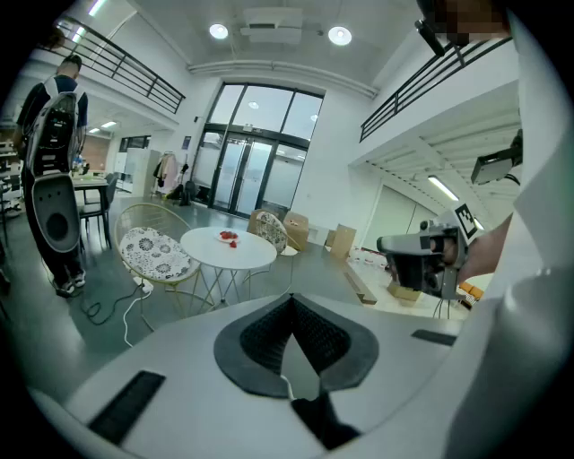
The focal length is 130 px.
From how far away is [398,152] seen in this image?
2079mm

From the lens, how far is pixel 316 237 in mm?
3775

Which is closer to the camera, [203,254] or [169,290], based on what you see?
[203,254]

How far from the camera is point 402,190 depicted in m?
3.48

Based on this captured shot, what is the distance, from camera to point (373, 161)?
3.15m

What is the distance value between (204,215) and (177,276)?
3287 millimetres

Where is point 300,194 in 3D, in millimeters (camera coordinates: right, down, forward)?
(338, -921, 3704)

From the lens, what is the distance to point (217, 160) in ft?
12.20

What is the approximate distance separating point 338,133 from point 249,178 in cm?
293.3

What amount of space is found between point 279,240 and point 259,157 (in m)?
3.54

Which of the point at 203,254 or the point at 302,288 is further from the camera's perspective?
the point at 302,288

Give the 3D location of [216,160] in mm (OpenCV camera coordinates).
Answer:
(-2306, -2178, 3772)

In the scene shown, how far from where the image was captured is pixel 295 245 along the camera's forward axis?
9.432ft

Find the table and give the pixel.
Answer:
(235,255)

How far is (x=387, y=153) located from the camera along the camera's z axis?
2.37 m

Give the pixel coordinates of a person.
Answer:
(82,109)

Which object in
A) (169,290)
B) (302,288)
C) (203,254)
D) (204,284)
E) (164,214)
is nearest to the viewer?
(203,254)

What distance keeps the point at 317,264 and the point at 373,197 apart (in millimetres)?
2752

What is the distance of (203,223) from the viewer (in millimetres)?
2796
